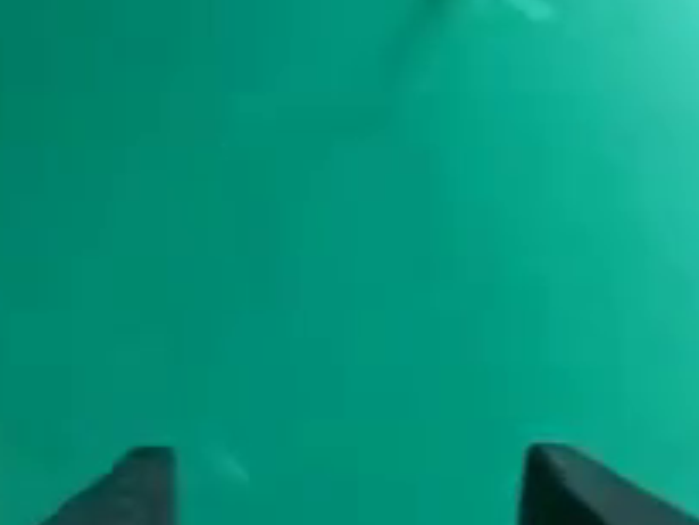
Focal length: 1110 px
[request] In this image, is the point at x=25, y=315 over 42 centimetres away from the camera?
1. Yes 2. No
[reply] 2. No
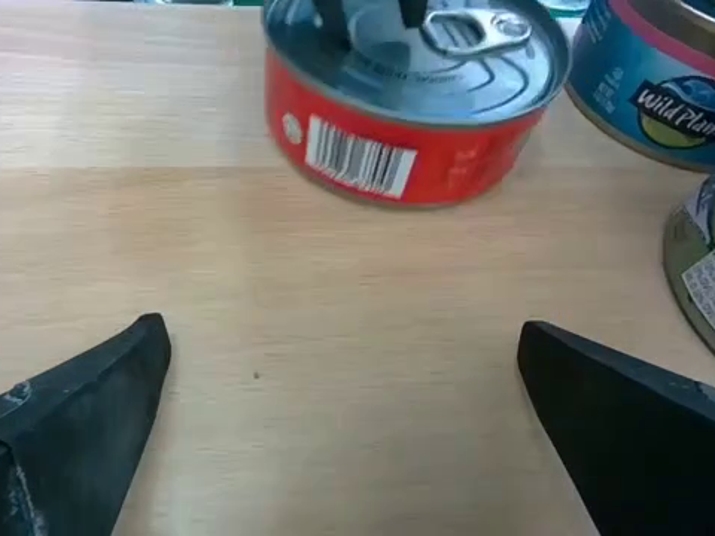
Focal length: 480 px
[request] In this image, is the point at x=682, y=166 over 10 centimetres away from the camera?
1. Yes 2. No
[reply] 1. Yes
